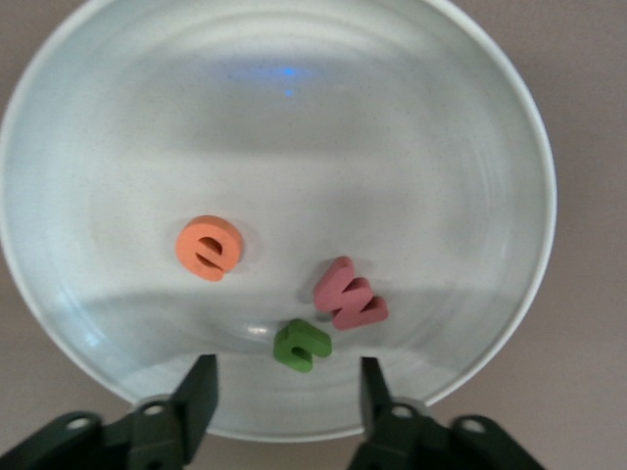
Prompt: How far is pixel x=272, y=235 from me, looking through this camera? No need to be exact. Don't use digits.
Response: sixteen centimetres

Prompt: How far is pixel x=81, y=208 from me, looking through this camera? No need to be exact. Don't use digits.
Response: fourteen centimetres

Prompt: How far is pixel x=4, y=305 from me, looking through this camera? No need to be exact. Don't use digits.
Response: eighteen centimetres

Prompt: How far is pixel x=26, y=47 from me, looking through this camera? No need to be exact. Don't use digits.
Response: thirteen centimetres

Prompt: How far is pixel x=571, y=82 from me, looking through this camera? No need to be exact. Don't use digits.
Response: thirteen centimetres

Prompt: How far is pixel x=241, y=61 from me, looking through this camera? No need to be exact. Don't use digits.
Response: thirteen centimetres

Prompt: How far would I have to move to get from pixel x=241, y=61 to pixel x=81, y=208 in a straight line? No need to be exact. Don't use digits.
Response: eight centimetres

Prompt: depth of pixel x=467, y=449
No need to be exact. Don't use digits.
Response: ten centimetres

